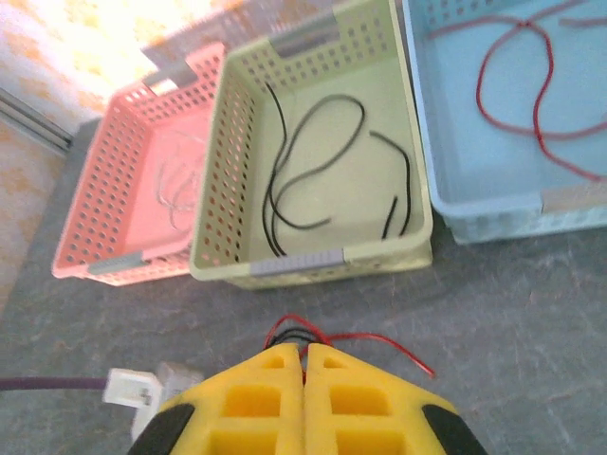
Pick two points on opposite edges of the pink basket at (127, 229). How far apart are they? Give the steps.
Actual size ≈ 29.4 cm
Edge pixels: (118, 285), (152, 75)
Size in pixels = sqrt((152 - 118)^2 + (285 - 75)^2) = 213 px
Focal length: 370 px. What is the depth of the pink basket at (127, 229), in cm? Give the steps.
Distance = focal length * actual size / size in pixels = 370 * 29.4 / 213 = 51.1 cm
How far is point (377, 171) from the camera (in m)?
0.385
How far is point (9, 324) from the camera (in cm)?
55.5
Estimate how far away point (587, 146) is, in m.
0.306
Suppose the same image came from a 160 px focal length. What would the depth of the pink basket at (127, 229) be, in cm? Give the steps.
Distance = focal length * actual size / size in pixels = 160 * 29.4 / 213 = 22.1 cm
